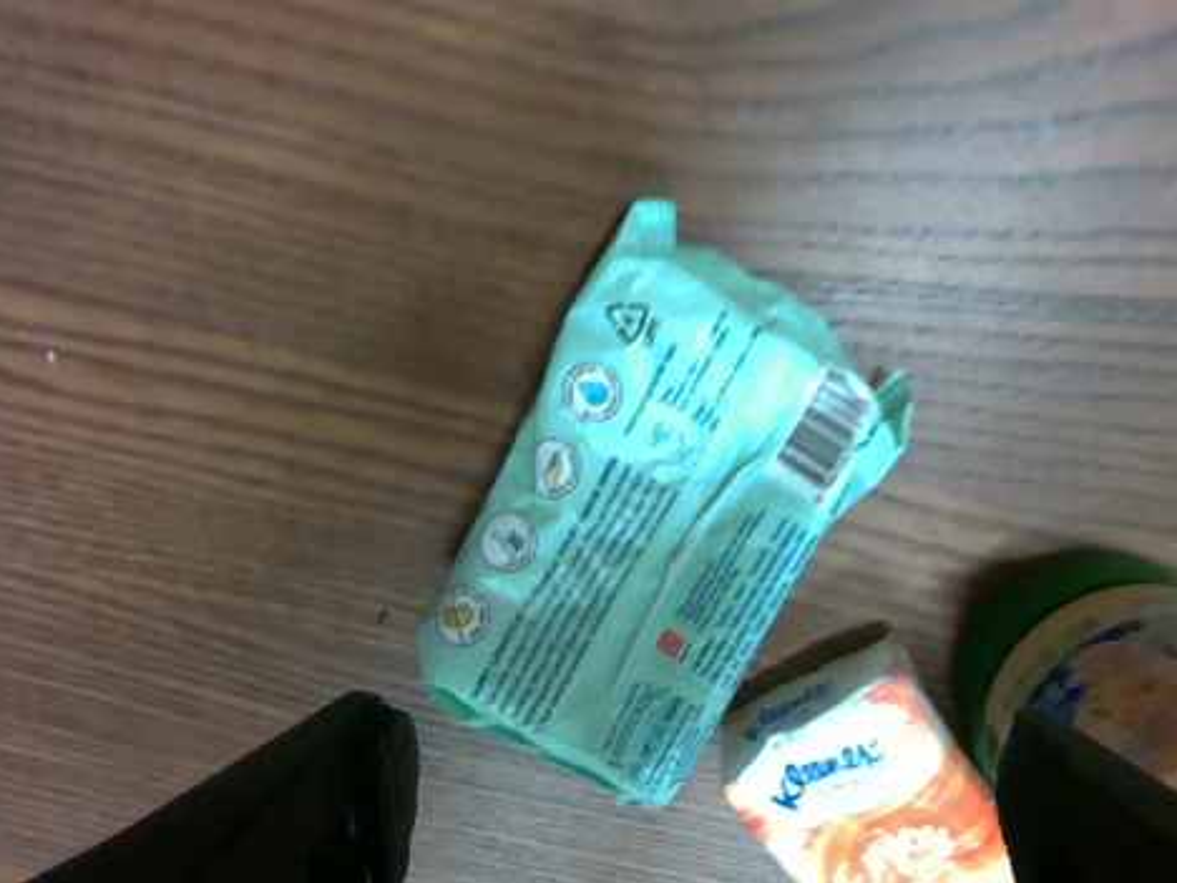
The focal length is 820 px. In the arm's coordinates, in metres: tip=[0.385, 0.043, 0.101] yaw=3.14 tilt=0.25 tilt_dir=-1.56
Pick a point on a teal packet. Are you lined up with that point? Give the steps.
Teal packet: at (710, 436)
Spot straight below the gripper: (697, 529)
Offset right in the image ~ 0.002 m
Offset up in the image ~ 0.020 m
Image right, in the arm's axes = (cos(yaw), sin(yaw)) = (cos(3.14), sin(3.14)) = (-1.000, 0.002)
Image up, in the arm's axes = (-sin(yaw), cos(yaw)) = (-0.002, -1.000)
Move = offset right * image right + offset up * image up = 0.002 * (-1.000, 0.002) + 0.020 * (-0.002, -1.000) = (-0.002, -0.020) m
New position = tip + move = (0.385, 0.043) + (-0.002, -0.020) = (0.383, 0.023) m
Length of the move = sqrt((-0.002)**2 + (-0.020)**2) = 0.02010 m
Lined up (within 0.02 m)? 0.02010 >= 0.02, so no
